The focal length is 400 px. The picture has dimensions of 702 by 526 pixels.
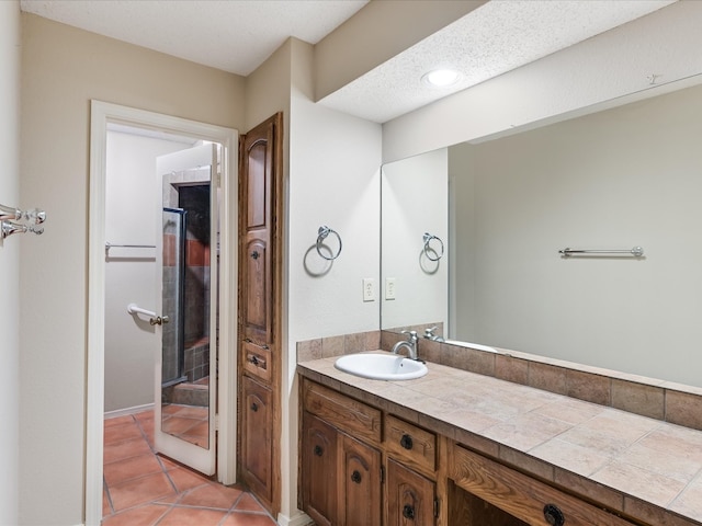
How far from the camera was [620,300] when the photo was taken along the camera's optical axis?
1458 mm

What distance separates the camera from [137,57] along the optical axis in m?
2.06

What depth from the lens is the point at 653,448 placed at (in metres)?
1.10

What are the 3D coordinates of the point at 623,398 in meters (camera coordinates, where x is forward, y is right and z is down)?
(1.38, 0.95, 0.47)

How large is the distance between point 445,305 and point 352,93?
1.17 metres

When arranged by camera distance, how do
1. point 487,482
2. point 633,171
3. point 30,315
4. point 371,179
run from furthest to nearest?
point 371,179, point 30,315, point 633,171, point 487,482

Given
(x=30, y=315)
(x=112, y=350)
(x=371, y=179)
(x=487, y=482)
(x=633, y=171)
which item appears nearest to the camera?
(x=487, y=482)

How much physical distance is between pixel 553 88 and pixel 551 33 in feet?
0.71

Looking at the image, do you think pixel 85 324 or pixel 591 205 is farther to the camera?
pixel 85 324

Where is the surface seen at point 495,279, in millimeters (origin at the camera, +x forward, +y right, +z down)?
(1879, 682, 80)

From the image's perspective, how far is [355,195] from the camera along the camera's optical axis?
224 centimetres

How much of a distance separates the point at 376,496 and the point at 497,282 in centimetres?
106

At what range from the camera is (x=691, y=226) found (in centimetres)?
130

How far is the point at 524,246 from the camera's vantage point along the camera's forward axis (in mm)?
1762

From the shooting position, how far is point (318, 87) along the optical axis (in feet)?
6.66

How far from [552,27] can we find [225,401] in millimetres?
2412

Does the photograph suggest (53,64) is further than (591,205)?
Yes

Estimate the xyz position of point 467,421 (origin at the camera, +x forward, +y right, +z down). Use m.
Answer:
(1.28, 0.38, 0.51)

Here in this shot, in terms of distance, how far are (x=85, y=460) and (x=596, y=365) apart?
2.30m

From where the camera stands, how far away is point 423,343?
211cm

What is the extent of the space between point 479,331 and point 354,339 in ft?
2.24

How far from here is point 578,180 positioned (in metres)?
1.58
